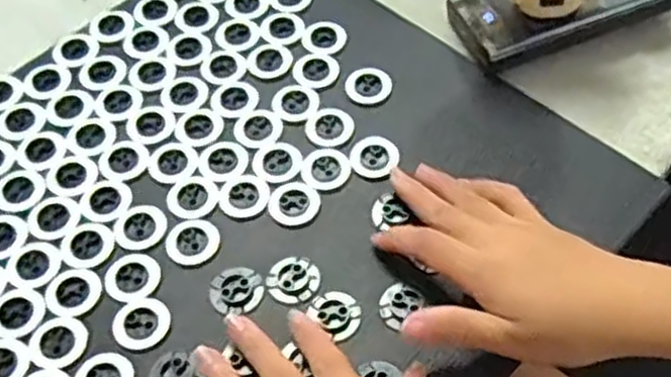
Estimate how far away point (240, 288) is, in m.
0.402
